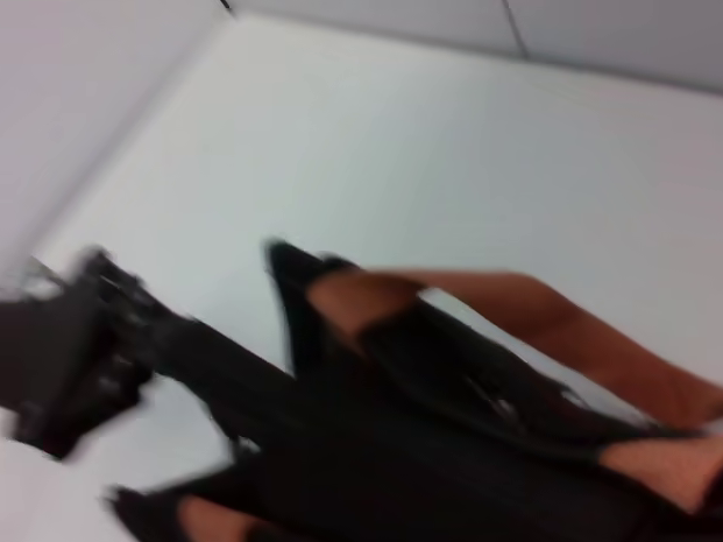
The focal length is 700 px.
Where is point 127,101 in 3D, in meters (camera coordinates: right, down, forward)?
(-0.252, -0.182, 0.767)

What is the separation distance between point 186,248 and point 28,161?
17.6 centimetres

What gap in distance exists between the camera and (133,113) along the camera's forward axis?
2.550ft

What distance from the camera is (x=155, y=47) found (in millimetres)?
776

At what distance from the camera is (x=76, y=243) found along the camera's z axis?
0.751m

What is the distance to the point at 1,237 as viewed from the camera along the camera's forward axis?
2.306ft

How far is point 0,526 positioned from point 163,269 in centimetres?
26.9

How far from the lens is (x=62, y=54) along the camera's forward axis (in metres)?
0.701

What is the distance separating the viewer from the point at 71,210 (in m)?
0.750

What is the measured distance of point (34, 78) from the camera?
2.253 feet

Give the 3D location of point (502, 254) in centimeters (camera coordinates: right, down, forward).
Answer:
(10.7, -1.2, 53.6)

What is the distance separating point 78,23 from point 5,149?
0.471 feet

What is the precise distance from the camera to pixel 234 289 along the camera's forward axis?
0.644 meters

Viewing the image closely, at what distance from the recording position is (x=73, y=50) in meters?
0.708

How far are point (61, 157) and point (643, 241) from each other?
1.845ft

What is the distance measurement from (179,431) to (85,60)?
0.389 metres

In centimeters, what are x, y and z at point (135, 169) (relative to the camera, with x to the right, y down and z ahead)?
(-25.4, -11.4, 80.1)

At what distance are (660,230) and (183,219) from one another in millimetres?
461
